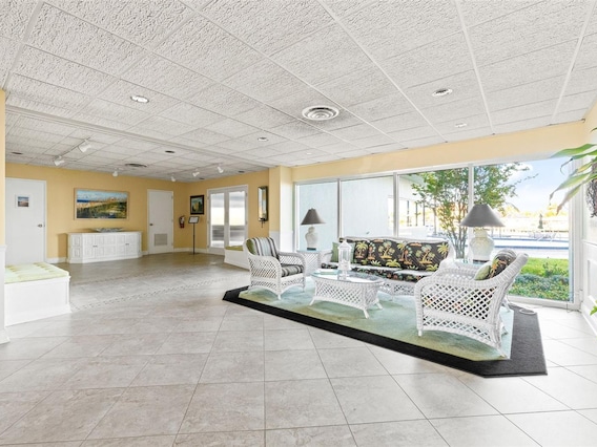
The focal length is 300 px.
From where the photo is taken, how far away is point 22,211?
7.38 metres

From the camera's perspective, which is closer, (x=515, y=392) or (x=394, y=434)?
(x=394, y=434)

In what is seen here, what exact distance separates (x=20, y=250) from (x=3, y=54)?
7.12 m

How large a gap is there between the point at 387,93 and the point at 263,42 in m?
1.60

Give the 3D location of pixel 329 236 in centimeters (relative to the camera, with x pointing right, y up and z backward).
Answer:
(77, -33, -745)

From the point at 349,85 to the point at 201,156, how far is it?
170 inches

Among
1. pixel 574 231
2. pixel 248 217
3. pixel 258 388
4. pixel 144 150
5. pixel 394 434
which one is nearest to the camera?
pixel 394 434

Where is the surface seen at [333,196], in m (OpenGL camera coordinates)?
(0.86, 0.66, -7.32)

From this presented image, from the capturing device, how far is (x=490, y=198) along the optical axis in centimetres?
521

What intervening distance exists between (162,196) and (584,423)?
1089 centimetres

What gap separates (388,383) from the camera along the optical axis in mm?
2269

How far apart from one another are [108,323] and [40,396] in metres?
1.49

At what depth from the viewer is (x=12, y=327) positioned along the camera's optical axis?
3.33m

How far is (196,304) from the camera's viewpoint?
14.1 feet

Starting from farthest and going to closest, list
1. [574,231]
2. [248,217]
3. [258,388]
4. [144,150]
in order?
[248,217] > [144,150] > [574,231] > [258,388]

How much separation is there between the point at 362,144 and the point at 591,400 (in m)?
4.39

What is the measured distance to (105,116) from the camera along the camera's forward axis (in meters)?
3.91

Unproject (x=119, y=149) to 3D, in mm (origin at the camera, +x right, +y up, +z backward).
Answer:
(-3532, 1459, -5738)

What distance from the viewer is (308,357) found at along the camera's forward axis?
8.83 feet

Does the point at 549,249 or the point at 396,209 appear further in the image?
the point at 396,209

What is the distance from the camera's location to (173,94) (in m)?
3.25

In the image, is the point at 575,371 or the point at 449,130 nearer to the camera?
the point at 575,371

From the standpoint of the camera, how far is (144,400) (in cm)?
201
